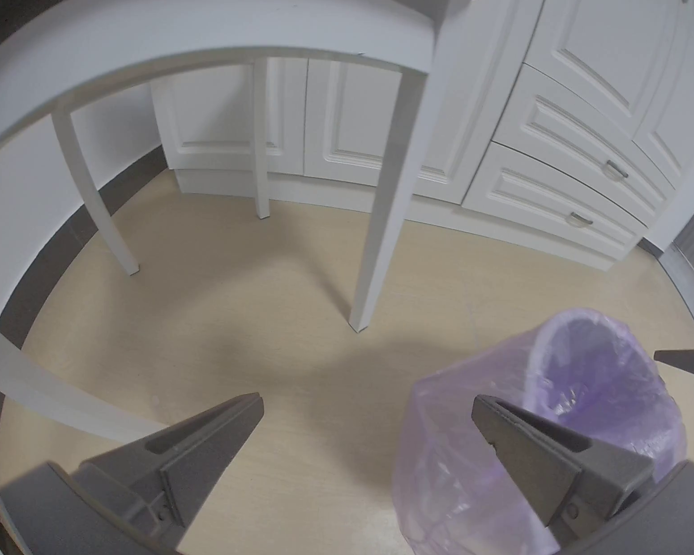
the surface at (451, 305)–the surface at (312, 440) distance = 34.8 cm
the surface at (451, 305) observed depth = 43.5 cm
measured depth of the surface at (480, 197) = 51.4 cm
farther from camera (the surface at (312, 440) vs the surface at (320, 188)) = the surface at (320, 188)
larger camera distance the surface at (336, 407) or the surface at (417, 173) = the surface at (336, 407)
